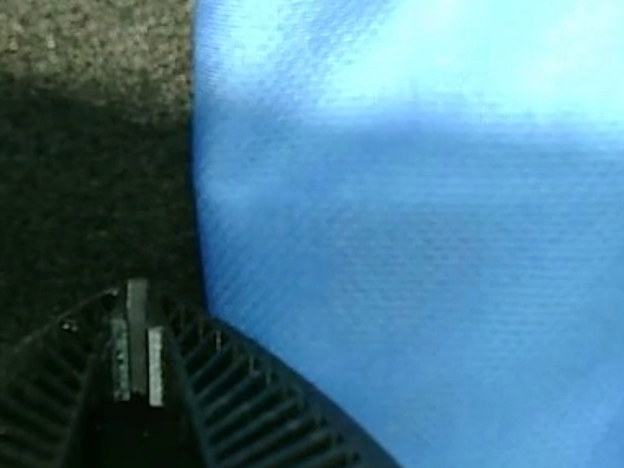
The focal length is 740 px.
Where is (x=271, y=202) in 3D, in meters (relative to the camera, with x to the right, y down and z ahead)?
(-0.006, -0.005, 0.110)

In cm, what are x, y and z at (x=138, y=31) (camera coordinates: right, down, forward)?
(-2.4, -2.9, 10.2)

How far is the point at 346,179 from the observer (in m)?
0.11

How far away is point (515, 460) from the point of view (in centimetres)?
13.6

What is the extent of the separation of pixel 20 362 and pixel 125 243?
0.02m

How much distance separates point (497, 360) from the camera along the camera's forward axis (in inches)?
5.08

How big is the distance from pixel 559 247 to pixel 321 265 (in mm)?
37

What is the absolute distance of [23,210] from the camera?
4.25 inches

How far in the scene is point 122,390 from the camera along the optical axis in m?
0.12

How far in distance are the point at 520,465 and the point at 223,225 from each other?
6.8 cm

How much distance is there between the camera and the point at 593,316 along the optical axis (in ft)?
0.42

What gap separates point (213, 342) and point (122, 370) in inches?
0.71

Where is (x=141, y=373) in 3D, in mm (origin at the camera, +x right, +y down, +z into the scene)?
(-27, 22, 118)

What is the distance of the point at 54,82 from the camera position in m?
0.10

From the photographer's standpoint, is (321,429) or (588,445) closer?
(321,429)

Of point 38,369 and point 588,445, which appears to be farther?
point 588,445

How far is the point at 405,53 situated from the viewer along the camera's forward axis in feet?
0.36

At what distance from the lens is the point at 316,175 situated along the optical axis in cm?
11.1

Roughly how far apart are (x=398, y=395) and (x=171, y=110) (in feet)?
0.20

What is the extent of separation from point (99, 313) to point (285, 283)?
29 millimetres
